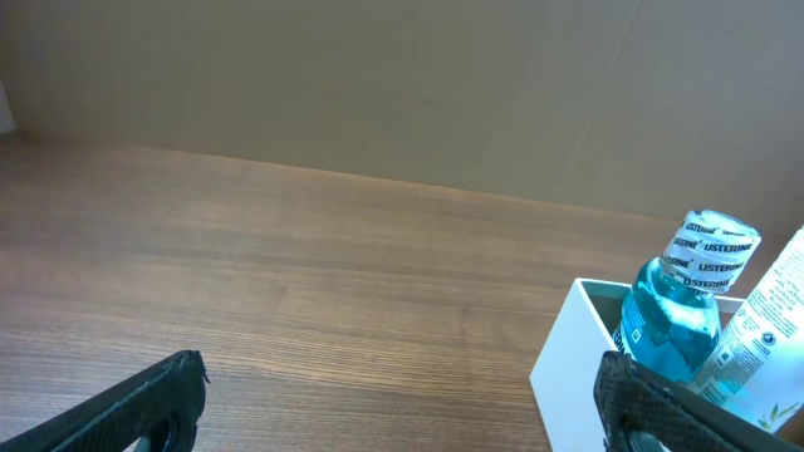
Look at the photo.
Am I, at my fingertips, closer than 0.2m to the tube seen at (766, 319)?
No.
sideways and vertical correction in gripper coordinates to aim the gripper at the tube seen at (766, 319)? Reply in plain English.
Shift 0.211m right and 0.079m down.
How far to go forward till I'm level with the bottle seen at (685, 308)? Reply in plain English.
0.093m more.
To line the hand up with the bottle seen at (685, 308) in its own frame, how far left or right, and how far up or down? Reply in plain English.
Go 0.141m right and 0.053m down.
